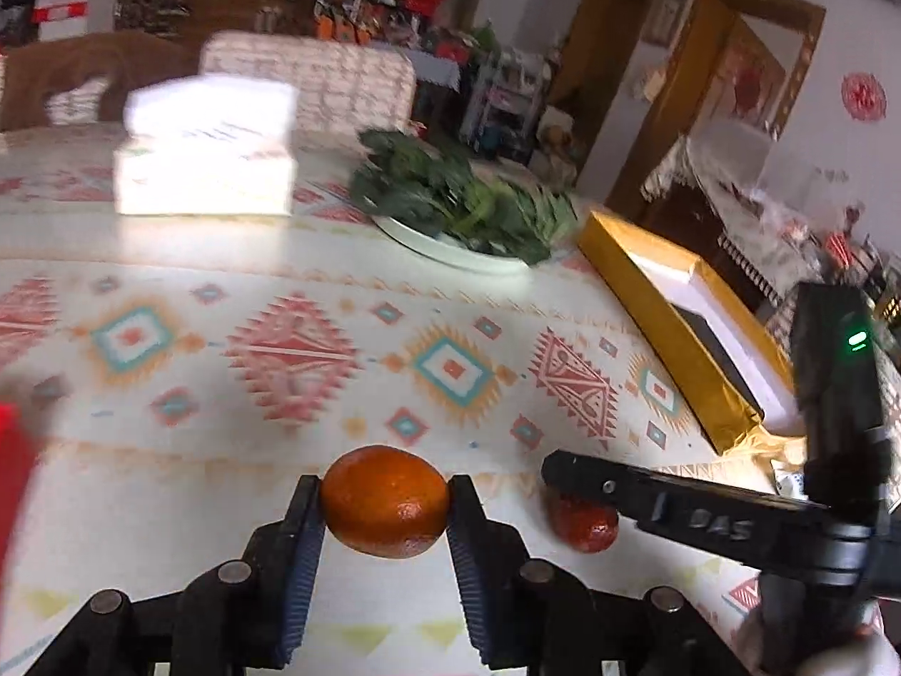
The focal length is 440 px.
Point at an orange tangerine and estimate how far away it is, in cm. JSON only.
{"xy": [388, 521], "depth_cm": 10.1}
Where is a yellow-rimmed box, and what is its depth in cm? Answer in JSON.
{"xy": [674, 335], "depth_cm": 32.0}
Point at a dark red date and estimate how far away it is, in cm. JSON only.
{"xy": [585, 528], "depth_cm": 17.6}
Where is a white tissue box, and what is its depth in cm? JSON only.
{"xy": [206, 164], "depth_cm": 28.1}
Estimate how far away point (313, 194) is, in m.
0.38
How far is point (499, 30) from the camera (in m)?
3.40
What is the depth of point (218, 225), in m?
0.31
